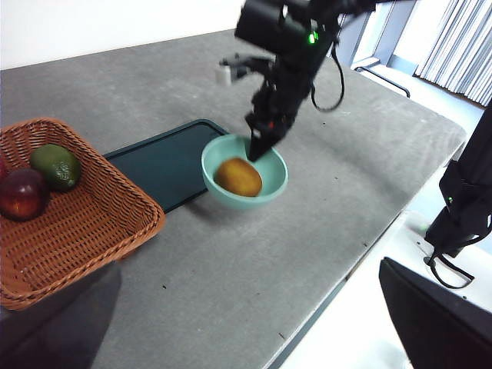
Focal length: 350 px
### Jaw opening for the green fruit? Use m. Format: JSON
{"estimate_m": 0.050}

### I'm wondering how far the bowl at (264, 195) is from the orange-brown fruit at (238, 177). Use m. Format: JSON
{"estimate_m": 0.047}

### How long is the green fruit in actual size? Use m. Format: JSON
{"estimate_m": 0.074}

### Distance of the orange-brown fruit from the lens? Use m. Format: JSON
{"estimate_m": 0.516}

